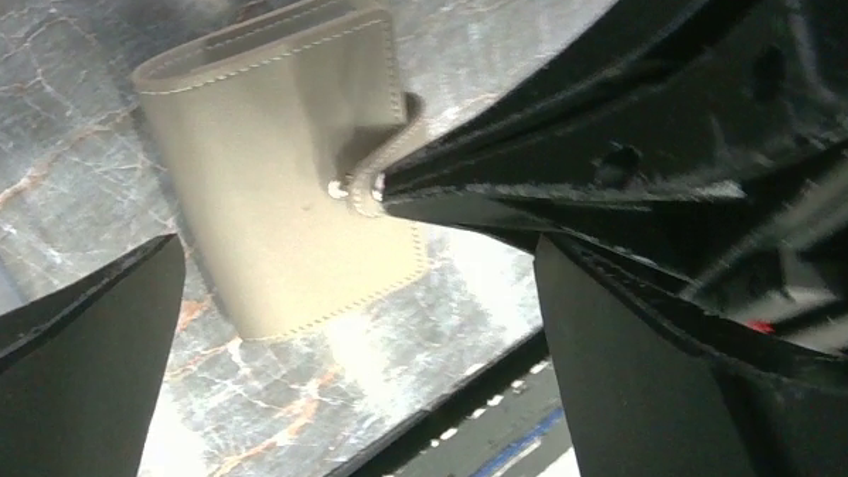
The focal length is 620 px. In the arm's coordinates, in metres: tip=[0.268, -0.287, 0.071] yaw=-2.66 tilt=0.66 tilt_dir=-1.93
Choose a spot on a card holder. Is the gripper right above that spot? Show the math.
Card holder: pixel (279, 108)
Spot straight below the gripper: (283, 177)
Error right in the image ≈ 0.000 m
Error up in the image ≈ 0.022 m
Image right, in the arm's axes = (cos(yaw), sin(yaw)) = (cos(-2.66), sin(-2.66)) = (-0.886, -0.463)
Image up, in the arm's axes = (-sin(yaw), cos(yaw)) = (0.463, -0.886)
Move = error right × image right + error up × image up = 0.000 × (-0.886, -0.463) + 0.022 × (0.463, -0.886) = (0.010, -0.019) m
Goal = tip + move = (0.268, -0.287) + (0.010, -0.019) = (0.278, -0.306) m
Length of the move = √(0.010² + (-0.019)²) = 0.021 m
Lined up (within 0.02 m)? 0.021 ≥ 0.02, so no
